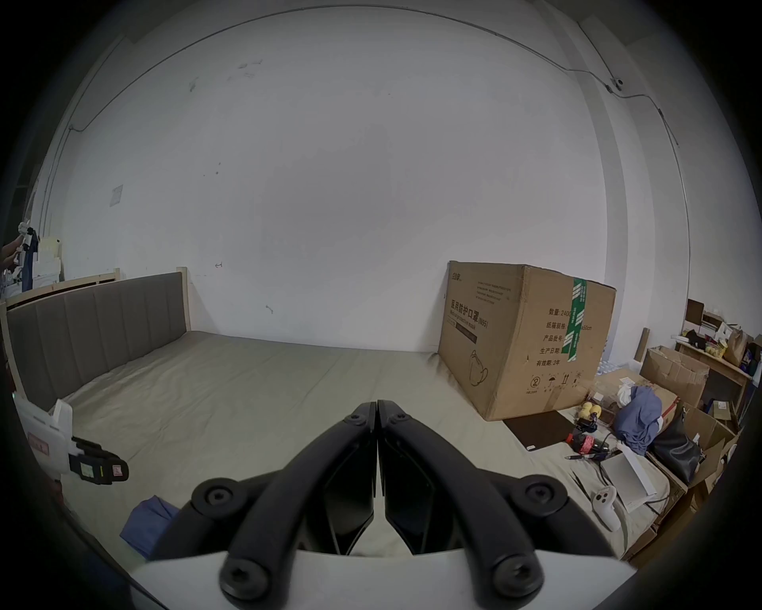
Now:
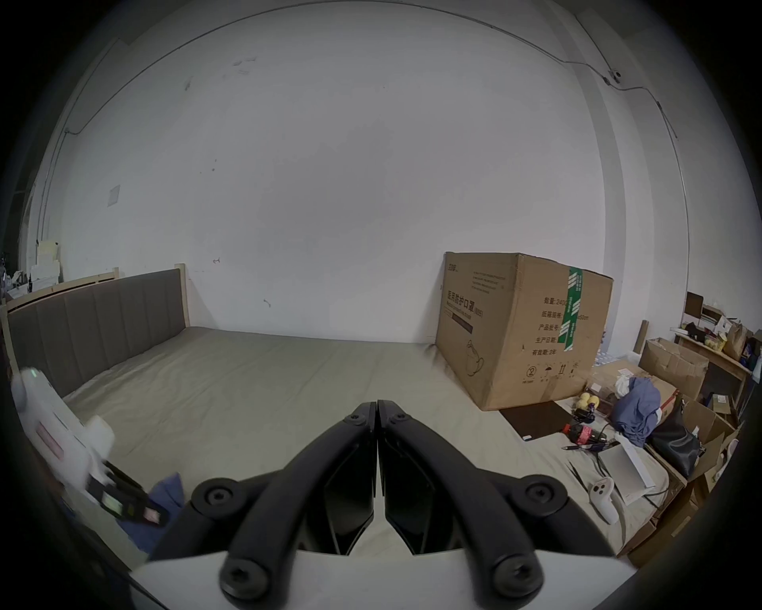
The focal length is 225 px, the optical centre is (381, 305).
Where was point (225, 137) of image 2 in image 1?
[230, 141]
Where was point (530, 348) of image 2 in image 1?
[535, 359]
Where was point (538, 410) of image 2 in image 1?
[542, 420]
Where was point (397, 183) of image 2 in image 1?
[402, 191]
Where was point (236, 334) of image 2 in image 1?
[238, 340]
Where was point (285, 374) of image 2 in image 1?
[288, 382]
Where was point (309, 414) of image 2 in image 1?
[313, 423]
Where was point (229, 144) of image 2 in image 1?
[234, 148]
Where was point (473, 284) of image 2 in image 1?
[477, 294]
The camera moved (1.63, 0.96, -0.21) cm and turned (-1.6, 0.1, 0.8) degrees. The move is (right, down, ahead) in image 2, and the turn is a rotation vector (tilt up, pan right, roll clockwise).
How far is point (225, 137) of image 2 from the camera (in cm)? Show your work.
Same point in image 1: (230, 141)
Lens distortion: too large to triangulate
Depth by eye: about 86.9 cm
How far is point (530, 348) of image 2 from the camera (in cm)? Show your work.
Same point in image 1: (535, 359)
Lens distortion: too large to triangulate
Depth by eye: about 59.0 cm
